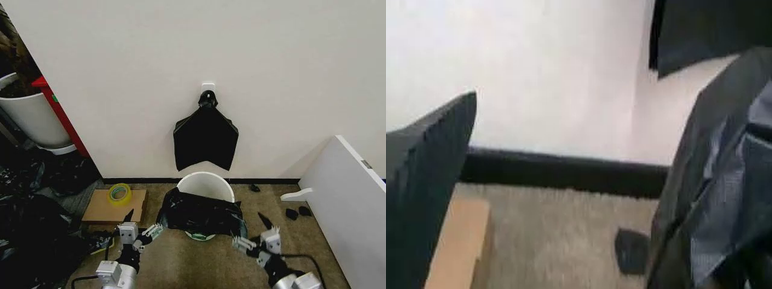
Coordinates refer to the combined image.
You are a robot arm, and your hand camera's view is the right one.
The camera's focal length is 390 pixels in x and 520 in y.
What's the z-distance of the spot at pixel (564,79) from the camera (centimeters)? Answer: roughly 53.0 cm
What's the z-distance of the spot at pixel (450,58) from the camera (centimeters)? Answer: roughly 51.5 cm
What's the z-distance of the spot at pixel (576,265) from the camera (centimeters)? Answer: roughly 54.9 cm
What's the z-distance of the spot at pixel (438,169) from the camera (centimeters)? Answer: roughly 10.0 cm
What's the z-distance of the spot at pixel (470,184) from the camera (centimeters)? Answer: roughly 60.7 cm
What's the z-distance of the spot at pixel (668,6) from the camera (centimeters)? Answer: roughly 40.7 cm
